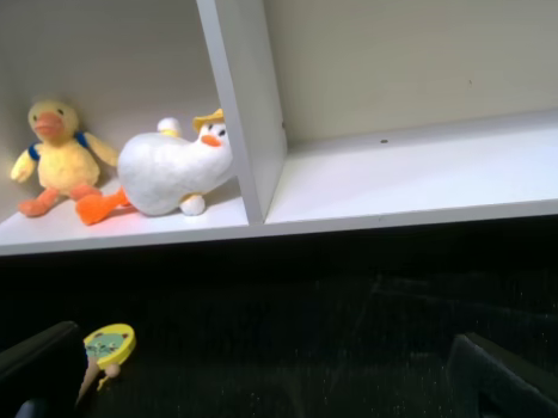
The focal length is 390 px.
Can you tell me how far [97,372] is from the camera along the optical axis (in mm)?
313

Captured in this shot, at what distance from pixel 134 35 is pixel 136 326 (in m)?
0.312

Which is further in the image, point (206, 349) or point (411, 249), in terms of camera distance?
point (411, 249)

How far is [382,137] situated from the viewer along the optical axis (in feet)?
1.506

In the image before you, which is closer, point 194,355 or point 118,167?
point 194,355

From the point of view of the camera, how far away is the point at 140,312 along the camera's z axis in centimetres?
38.7

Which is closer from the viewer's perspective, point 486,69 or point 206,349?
point 206,349

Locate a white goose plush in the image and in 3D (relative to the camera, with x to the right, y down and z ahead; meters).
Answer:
(172,167), at (-0.092, -0.036, 0.339)

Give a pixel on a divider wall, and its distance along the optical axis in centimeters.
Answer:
(244, 100), 31.3 centimeters

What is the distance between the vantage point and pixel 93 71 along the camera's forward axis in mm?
450

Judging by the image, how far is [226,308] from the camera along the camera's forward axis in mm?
370

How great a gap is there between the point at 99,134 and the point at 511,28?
1.587 feet

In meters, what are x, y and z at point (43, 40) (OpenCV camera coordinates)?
(-0.269, -0.193, 0.440)

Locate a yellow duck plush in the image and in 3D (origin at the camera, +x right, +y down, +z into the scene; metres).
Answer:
(57,155), at (-0.248, -0.060, 0.433)

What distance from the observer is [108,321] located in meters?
0.382

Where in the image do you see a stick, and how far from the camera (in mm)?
[106,349], 329 mm

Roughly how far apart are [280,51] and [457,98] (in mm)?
211

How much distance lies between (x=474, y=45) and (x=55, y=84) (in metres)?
0.482

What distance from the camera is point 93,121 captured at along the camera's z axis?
0.477 metres

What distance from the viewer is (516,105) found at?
45.0 cm

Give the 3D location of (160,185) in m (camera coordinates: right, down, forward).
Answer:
(-0.105, -0.021, 0.345)
